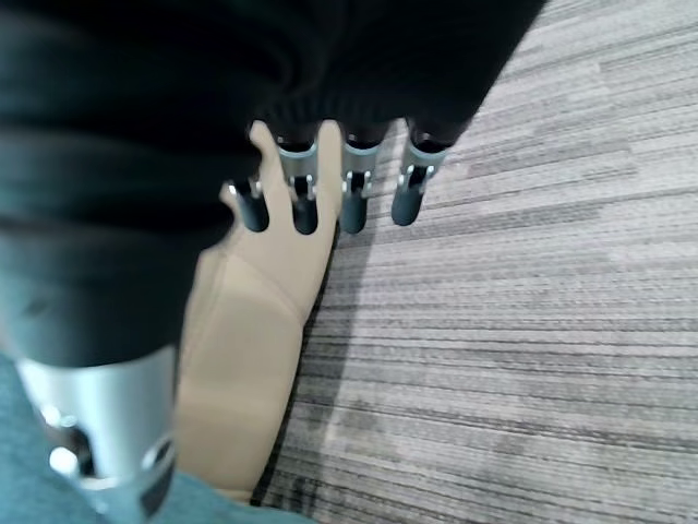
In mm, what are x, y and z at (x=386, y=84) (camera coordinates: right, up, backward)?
(11, 40, -71)

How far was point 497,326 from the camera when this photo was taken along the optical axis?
0.377 metres

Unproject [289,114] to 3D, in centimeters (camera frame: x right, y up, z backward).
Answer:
(-1.0, 4.0, -8.3)

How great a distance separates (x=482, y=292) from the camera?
40.8 centimetres

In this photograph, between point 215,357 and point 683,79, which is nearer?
point 215,357

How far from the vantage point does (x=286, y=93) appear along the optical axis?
65 mm

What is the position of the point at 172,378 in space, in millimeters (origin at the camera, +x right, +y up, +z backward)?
(-35, -22, -75)

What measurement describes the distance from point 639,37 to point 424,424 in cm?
70.2

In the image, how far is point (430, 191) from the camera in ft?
1.801

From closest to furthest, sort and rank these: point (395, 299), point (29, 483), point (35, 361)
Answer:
1. point (35, 361)
2. point (29, 483)
3. point (395, 299)

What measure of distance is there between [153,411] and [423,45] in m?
0.089

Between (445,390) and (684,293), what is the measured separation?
9.46 inches

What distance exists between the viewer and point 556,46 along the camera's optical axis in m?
0.629

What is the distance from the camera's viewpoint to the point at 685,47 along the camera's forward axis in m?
0.492

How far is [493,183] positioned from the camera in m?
0.501

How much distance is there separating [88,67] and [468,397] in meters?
0.378

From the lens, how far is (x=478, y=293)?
410 millimetres

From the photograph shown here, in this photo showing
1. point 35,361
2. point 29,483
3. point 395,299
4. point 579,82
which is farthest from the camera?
point 579,82

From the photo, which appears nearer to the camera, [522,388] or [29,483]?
[29,483]

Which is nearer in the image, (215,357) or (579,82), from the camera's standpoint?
(215,357)

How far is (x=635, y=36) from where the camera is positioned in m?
0.553

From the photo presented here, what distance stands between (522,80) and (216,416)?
2.353 feet

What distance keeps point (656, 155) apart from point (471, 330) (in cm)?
31.5
